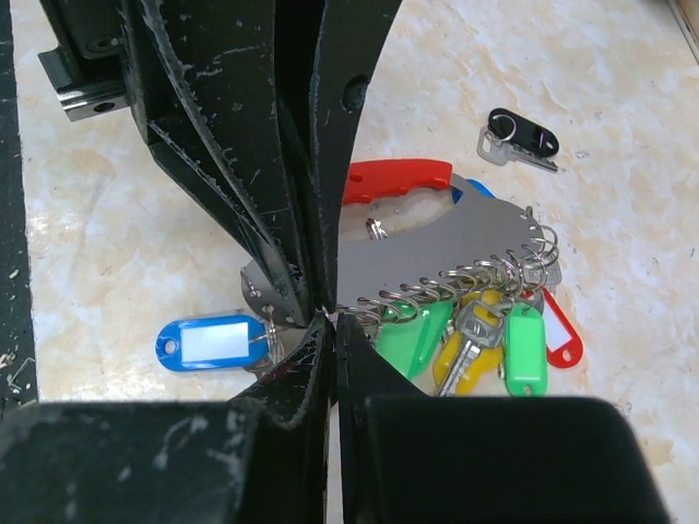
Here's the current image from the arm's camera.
> Is the width of the blue-tagged key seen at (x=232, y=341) smaller than 4.9 cm?
A. Yes B. No
A. Yes
> Which direction, right or left, would a robot push the red grip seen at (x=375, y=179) to get it to the blue-tagged key?
A. right B. left
B. left
> The blue-tagged key remains still. In the picture, must the red grip travel down or up to get to it?
A. down B. up
A. down
